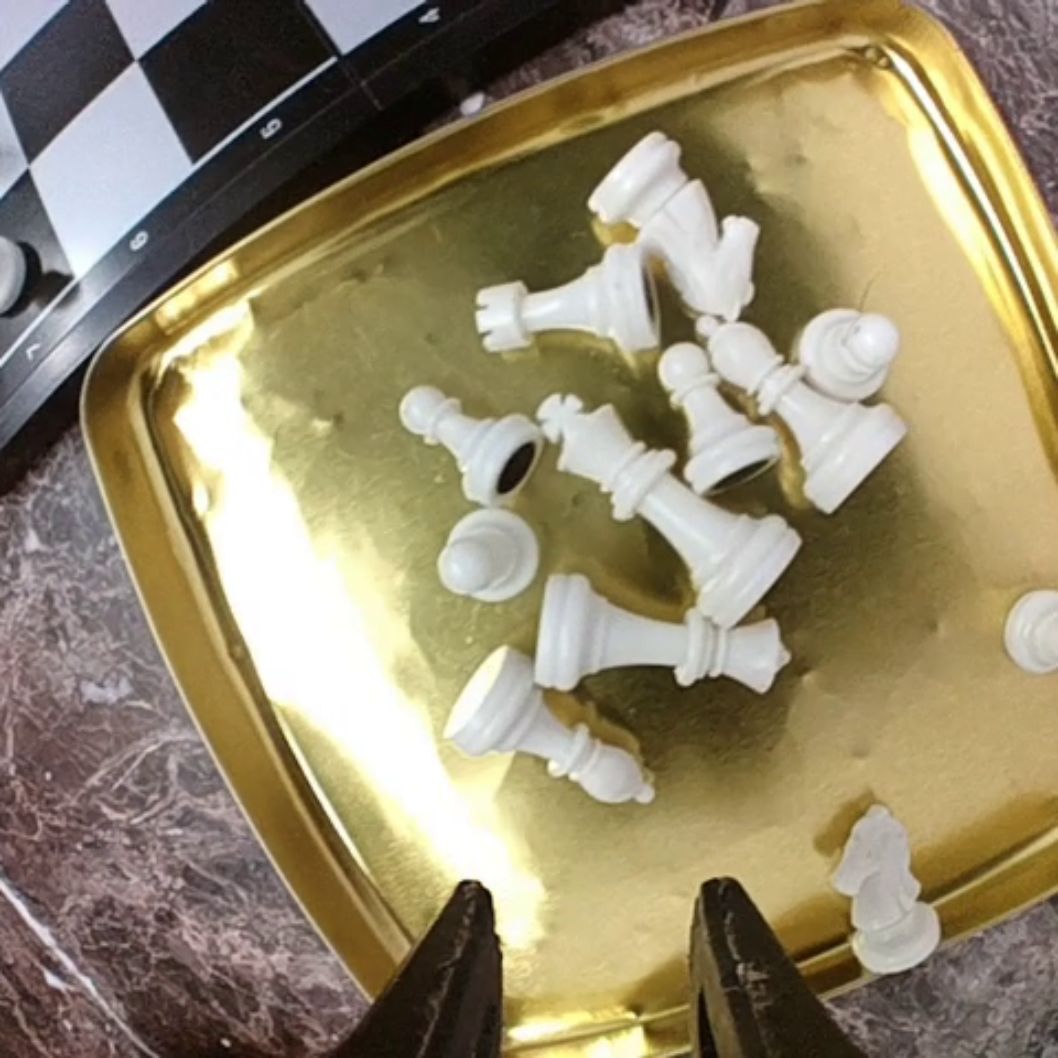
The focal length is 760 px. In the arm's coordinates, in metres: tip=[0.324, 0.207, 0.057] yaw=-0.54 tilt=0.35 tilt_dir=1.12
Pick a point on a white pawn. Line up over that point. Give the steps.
White pawn: at (503, 715)
Going straight down, the gripper lands at: (601, 809)
Gap right in the image ≈ -0.016 m
Gap up in the image ≈ 0.021 m
Image right, in the arm's axes = (cos(yaw), sin(yaw)) = (cos(-0.54), sin(-0.54)) = (0.858, -0.514)
Image up, in the arm's axes = (-sin(yaw), cos(yaw)) = (0.514, 0.858)
Move = gap right × image right + gap up × image up = -0.016 × (0.858, -0.514) + 0.021 × (0.514, 0.858) = (-0.003, 0.026) m
New position = tip + move = (0.324, 0.207) + (-0.003, 0.026) = (0.321, 0.233) m
Length of the move = √((-0.003)² + 0.026²) = 0.026 m
Lined up to begin with (within 0.02 m)? 0.026 ≥ 0.02, so no
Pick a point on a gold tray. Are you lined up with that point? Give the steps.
Gold tray: at (283, 516)
Going straight down, the gripper lands at: (601, 809)
Gap right in the image ≈ -0.059 m
Gap up in the image ≈ 0.051 m
Image right, in the arm's axes = (cos(yaw), sin(yaw)) = (cos(-0.54), sin(-0.54)) = (0.858, -0.514)
Image up, in the arm's axes = (-sin(yaw), cos(yaw)) = (0.514, 0.858)
Move = gap right × image right + gap up × image up = -0.059 × (0.858, -0.514) + 0.051 × (0.514, 0.858) = (-0.024, 0.074) m
New position = tip + move = (0.324, 0.207) + (-0.024, 0.074) = (0.300, 0.281) m
Length of the move = √((-0.024)² + 0.074²) = 0.078 m
Lined up (within 0.02 m)? 0.078 ≥ 0.02, so no
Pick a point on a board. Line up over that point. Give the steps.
Board: at (144, 122)
Going straight down, the gripper lands at: (601, 809)
Gap right in the image ≈ -0.085 m
Gap up in the image ≈ 0.126 m
Image right, in the arm's axes = (cos(yaw), sin(yaw)) = (cos(-0.54), sin(-0.54)) = (0.858, -0.514)
Image up, in the arm's axes = (-sin(yaw), cos(yaw)) = (0.514, 0.858)
Move = gap right × image right + gap up × image up = -0.085 × (0.858, -0.514) + 0.126 × (0.514, 0.858) = (-0.008, 0.152) m
New position = tip + move = (0.324, 0.207) + (-0.008, 0.152) = (0.316, 0.359) m
Length of the move = √((-0.008)² + 0.152²) = 0.152 m
Lined up to begin with (within 0.02 m)? 0.152 ≥ 0.02, so no
